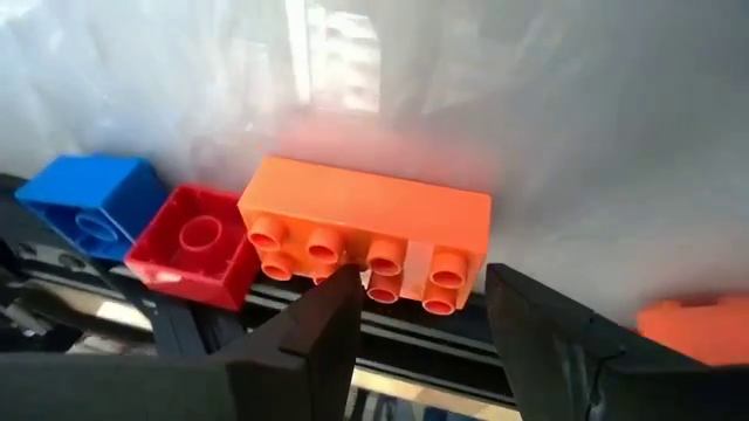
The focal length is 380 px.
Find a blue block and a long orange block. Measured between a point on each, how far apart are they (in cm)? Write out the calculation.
Blue block: pixel (87, 200), depth ~ 10.4 cm
Long orange block: pixel (369, 228), depth ~ 9.0 cm
Difference across the image ~ 7.9 cm
Depth difference = 10.4 - 9.0 = 1.4 cm
Straight-line distance = sqrt(difference across the image**2 + depth difference**2) = sqrt(7.9**2 + 1.4**2) = 8.0 cm
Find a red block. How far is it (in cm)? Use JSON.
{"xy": [192, 244], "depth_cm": 11.2}
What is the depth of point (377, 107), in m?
0.085
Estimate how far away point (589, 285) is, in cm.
12.0
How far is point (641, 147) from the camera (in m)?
0.078
